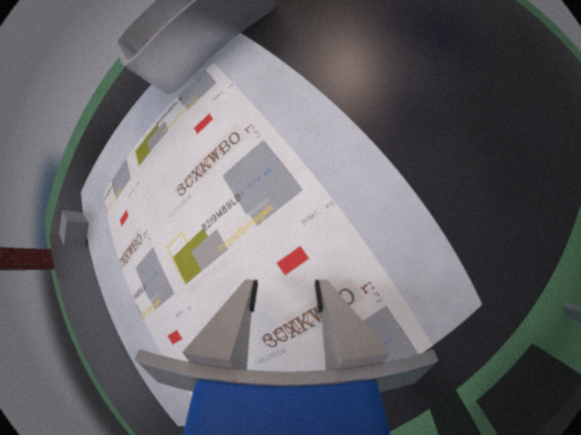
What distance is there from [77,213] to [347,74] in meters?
0.38

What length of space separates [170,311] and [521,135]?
0.32 meters

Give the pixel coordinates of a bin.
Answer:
(183, 37)

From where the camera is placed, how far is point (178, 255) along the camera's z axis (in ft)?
0.51

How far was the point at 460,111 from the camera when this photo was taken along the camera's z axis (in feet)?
0.35

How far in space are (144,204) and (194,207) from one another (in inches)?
2.69

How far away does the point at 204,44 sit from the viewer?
153 millimetres

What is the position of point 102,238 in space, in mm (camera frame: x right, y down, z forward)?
(-236, 27, 197)

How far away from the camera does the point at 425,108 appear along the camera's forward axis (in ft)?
0.37

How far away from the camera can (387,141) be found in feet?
0.40

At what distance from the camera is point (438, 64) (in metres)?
0.11

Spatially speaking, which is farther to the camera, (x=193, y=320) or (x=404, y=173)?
(x=193, y=320)

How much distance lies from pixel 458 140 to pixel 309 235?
11.9 cm

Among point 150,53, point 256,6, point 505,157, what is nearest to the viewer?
point 505,157

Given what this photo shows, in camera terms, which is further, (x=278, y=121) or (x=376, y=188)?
(x=278, y=121)

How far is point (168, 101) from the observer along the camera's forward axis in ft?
0.59

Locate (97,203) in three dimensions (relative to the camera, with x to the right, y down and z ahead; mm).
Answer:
(-259, -19, 208)

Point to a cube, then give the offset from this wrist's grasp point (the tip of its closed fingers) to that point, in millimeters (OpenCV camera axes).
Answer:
(73,228), offset (-295, -22, 70)

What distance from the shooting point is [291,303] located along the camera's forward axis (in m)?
0.13
